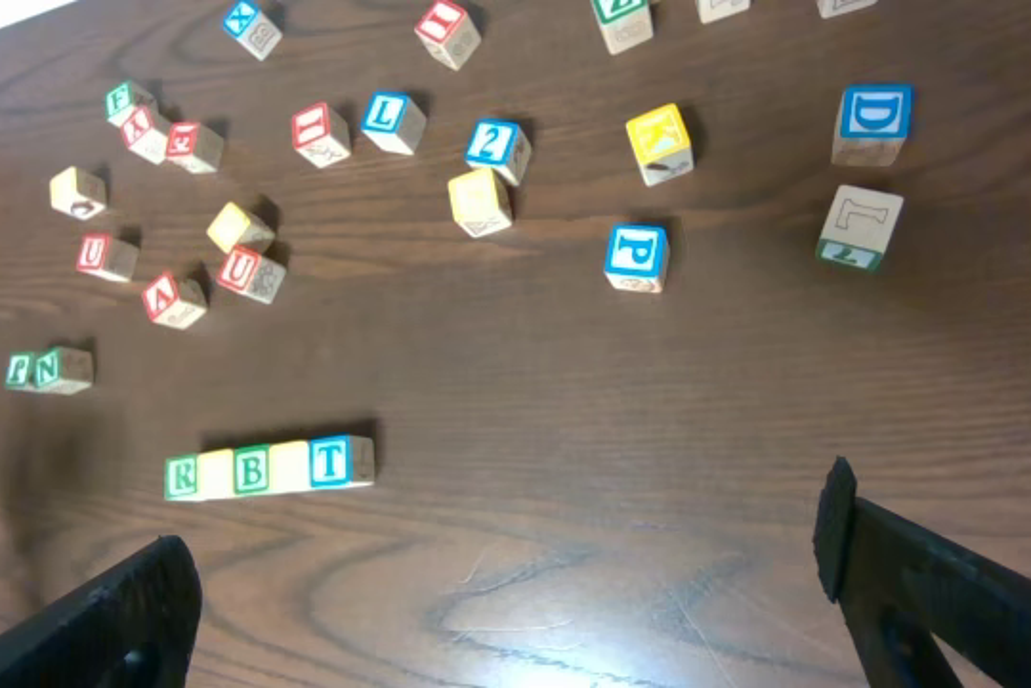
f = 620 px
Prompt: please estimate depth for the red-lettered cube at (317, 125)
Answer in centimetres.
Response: I'd say 44.5 centimetres.

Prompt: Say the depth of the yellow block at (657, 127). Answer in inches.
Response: Somewhere near 13.9 inches.

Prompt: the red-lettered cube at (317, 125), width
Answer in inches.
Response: 1.6 inches wide.

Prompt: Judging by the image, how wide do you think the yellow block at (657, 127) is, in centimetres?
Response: About 2.9 centimetres, judging by the image.

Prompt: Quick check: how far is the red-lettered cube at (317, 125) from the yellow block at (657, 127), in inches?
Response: roughly 9.5 inches

